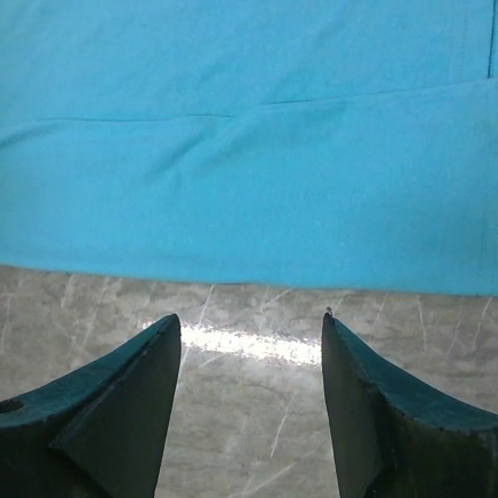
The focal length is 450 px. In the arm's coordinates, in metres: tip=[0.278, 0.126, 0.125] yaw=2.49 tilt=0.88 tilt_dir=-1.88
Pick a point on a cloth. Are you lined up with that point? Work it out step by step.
Cloth: pixel (303, 143)
Going straight down, the gripper lands at: (334, 291)
Gap right in the image ≈ -0.018 m
Gap up in the image ≈ 0.084 m
Image right, in the arm's axes = (cos(yaw), sin(yaw)) = (cos(2.49), sin(2.49)) = (-0.795, 0.606)
Image up, in the arm's axes = (-sin(yaw), cos(yaw)) = (-0.606, -0.795)
Move = gap right × image right + gap up × image up = -0.018 × (-0.795, 0.606) + 0.084 × (-0.606, -0.795) = (-0.037, -0.078) m
Target = tip + move = (0.278, 0.126) + (-0.037, -0.078) = (0.241, 0.048) m
Length of the move = √((-0.037)² + (-0.078)²) = 0.086 m
Lined up (within 0.02 m)? 0.086 ≥ 0.02, so no
